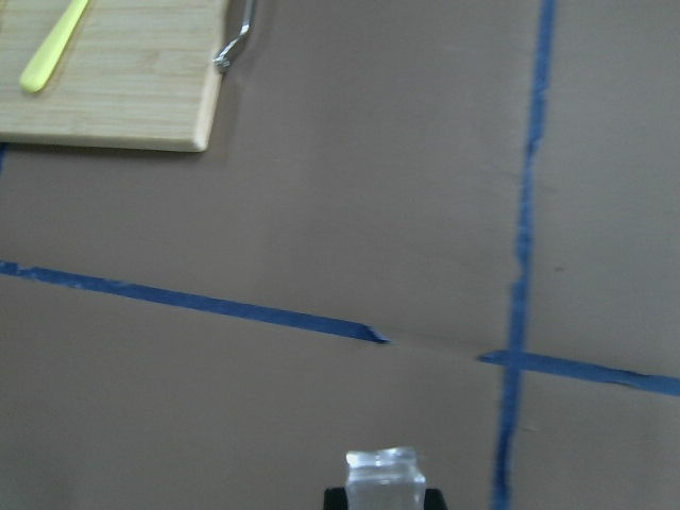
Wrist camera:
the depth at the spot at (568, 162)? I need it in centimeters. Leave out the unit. 30.9
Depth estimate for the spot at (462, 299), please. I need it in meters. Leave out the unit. 0.300
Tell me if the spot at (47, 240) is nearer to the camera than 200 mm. Nope.
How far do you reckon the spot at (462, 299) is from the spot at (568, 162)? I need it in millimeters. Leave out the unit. 110
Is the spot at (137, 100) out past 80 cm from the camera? Nope.
